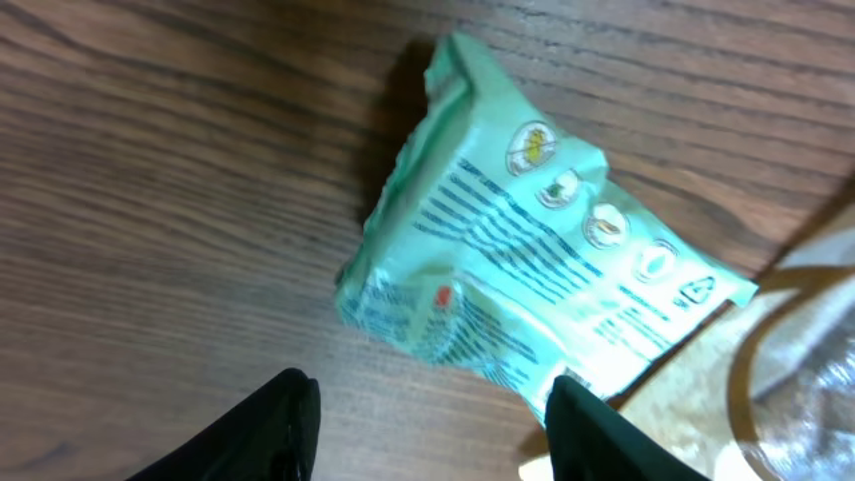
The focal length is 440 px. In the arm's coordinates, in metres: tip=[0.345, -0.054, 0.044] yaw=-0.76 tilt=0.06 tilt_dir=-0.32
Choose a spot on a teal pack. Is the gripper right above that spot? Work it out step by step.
Teal pack: pixel (521, 278)
Spot straight below the gripper: (421, 336)
Error right in the picture ≈ 0.026 m
Error up in the picture ≈ 0.013 m
Picture right, in the arm's axes = (cos(yaw), sin(yaw)) = (cos(-0.76), sin(-0.76)) = (0.725, -0.689)
Picture up, in the arm's axes = (-sin(yaw), cos(yaw)) = (0.689, 0.725)
Move = error right × picture right + error up × picture up = 0.026 × (0.725, -0.689) + 0.013 × (0.689, 0.725) = (0.028, -0.008) m
New position = tip + move = (0.345, -0.054) + (0.028, -0.008) = (0.373, -0.062) m
Distance to move = √(0.028² + (-0.008)²) = 0.029 m
Lined up (within 0.02 m)? 0.029 ≥ 0.02, so no
